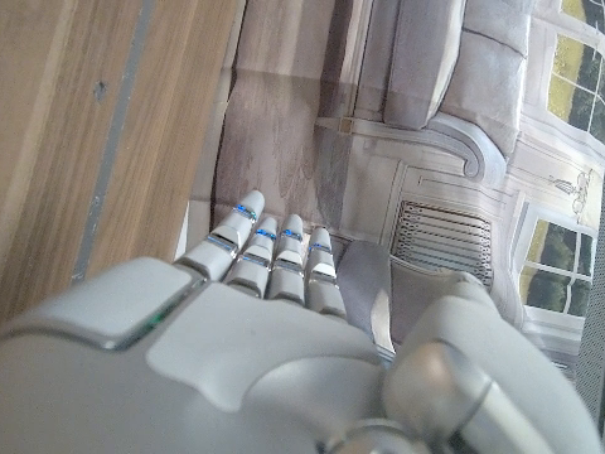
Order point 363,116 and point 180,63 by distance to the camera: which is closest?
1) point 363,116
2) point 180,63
2
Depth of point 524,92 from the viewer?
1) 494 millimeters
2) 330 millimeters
1
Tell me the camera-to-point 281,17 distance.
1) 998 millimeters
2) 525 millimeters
2
